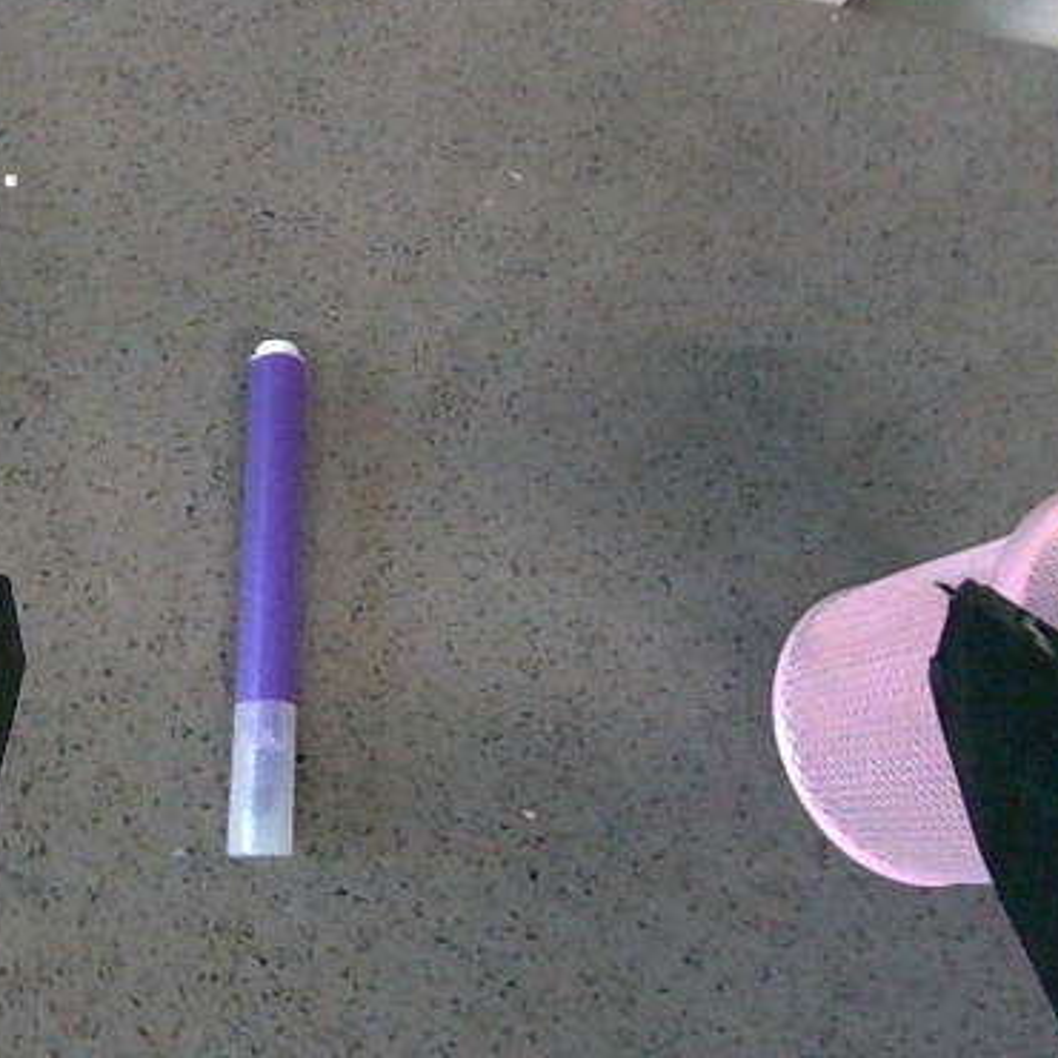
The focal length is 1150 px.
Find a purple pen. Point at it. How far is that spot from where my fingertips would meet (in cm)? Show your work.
Where the fingertips would meet: at (466, 628), depth ≈ 10.2 cm
Purple pen: at (261, 816), depth ≈ 26.7 cm
Ahead = object depth - fingertip depth = 26.7 - 10.2 = 16.5 cm
Right of the fingertips ≈ -3.3 cm
Down from the fingertips ≈ 7.9 cm
Straight-line distance = √(ahead² + right² + down²) = √(16.5² + (-3.3)² + 7.9²) = 18.6 cm
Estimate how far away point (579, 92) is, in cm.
39.1
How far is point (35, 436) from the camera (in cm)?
30.2
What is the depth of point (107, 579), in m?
0.29
